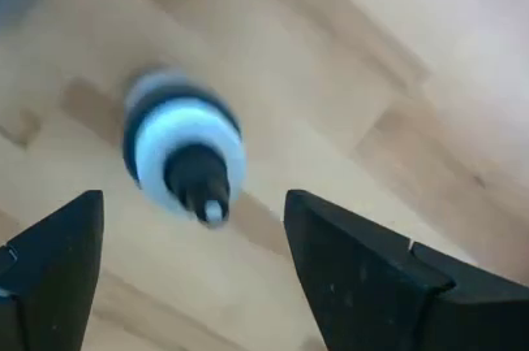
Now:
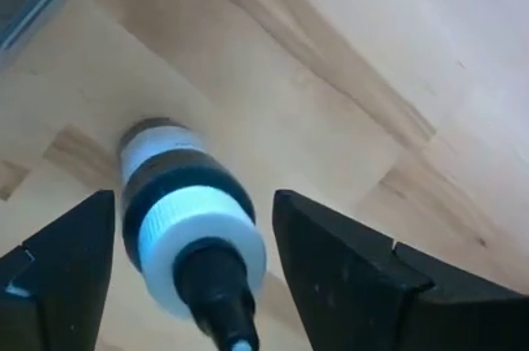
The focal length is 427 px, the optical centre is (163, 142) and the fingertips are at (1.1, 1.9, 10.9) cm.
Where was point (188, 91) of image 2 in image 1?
[190, 41]
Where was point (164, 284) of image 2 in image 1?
[156, 183]
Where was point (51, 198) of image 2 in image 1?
[66, 146]
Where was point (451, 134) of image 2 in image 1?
[446, 77]
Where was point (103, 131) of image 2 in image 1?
[110, 79]
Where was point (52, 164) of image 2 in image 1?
[64, 113]
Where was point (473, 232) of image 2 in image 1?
[470, 171]
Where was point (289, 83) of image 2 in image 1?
[286, 32]
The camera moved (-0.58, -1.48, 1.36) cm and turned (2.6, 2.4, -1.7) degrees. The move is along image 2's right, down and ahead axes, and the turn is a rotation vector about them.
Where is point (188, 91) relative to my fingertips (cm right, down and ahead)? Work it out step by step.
Same point in image 1: (190, 41)
Lens distortion: small
Without the rotation = (190, 41) rotated by (-2.6, -2.4, 1.7) degrees = (175, 62)
Shift in y = 62 - 91 = -29 px
Pixels from centre = 62 - 142 = -80 px
Depth = (focal length * move down - pixels from centre * move ahead) / shift = (427 * (-1.48) - (-80) * 1.36) / (-29) = (-631.96 - (-108.8)) / (-29) = -523.16 / (-29) = 18.0 cm
Right of the camera = (x - centre x) * depth / focal length = (188 - 163) * 18.0 / 427 = 1.1 cm
Down from the camera = (y - centre y) * depth / focal length = (91 - 142) * 18.0 / 427 = -2.1 cm
Offset = (right, down, depth) - fingertips = (1.1, -2.1, 18.0) - (1.1, 1.9, 10.9) = (0.0, -4.0, 7.1) cm
Between the fingers? no
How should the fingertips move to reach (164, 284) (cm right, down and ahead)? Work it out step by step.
Same point in image 1: (156, 183)
Lens distortion: small
Without the rotation = (156, 183) rotated by (-2.6, -2.4, 1.7) degrees = (136, 202)
Shift in y = 202 - 284 = -82 px
Pixels from centre = 202 - 142 = 60 px
Depth = (focal length * move down - pixels from centre * move ahead) / shift = (427 * (-1.48) - 60 * 1.36) / (-82) = (-631.96 - 81.6) / (-82) = -713.56 / (-82) = 8.7 cm
Right of the camera = (x - centre x) * depth / focal length = (164 - 163) * 8.7 / 427 = 0.0 cm
Down from the camera = (y - centre y) * depth / focal length = (284 - 142) * 8.7 / 427 = 2.9 cm
Offset = (right, down, depth) - fingertips = (0.0, 2.9, 8.7) - (1.1, 1.9, 10.9) = (-1.1, 1.0, -2.2) cm
Between the fingers? yes
